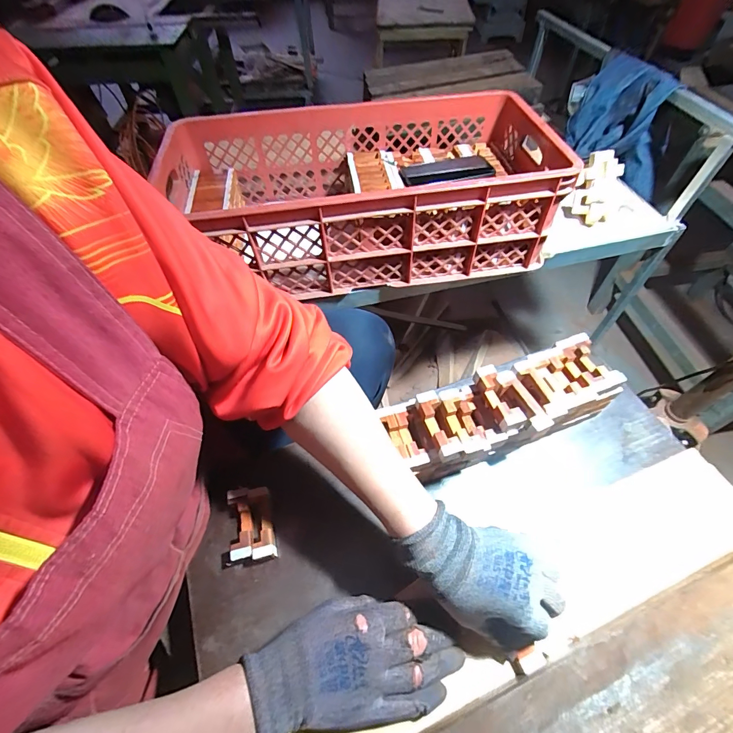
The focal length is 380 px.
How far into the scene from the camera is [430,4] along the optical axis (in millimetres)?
2053

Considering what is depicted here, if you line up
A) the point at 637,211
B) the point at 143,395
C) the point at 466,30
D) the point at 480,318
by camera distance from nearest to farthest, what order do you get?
the point at 143,395 < the point at 637,211 < the point at 480,318 < the point at 466,30

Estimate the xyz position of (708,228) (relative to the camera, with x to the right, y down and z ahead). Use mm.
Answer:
(1278, -514, 1422)

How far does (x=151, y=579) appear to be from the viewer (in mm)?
375

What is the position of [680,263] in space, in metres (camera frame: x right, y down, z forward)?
(1.325, -0.436, 1.610)

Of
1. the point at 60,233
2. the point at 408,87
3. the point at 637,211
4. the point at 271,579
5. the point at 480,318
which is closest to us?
the point at 60,233

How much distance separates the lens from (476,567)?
334 mm

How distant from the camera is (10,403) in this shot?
0.567 ft

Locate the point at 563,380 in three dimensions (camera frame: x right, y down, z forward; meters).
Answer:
(0.242, 0.018, 0.468)

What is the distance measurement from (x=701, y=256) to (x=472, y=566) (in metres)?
1.86

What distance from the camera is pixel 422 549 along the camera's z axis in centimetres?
33.9

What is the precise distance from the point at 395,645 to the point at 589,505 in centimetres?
29.9

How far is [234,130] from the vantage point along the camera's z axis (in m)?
0.70

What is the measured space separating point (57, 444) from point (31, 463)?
16mm

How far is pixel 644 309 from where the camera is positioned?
128.0 cm

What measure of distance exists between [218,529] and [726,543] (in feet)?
1.91

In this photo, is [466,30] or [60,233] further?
[466,30]

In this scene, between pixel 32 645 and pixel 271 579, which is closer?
pixel 32 645

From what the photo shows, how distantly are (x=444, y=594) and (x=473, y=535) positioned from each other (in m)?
0.06

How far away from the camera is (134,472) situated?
228 millimetres

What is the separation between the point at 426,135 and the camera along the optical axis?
0.77 meters

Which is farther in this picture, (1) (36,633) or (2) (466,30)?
(2) (466,30)

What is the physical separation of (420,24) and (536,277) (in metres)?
1.67
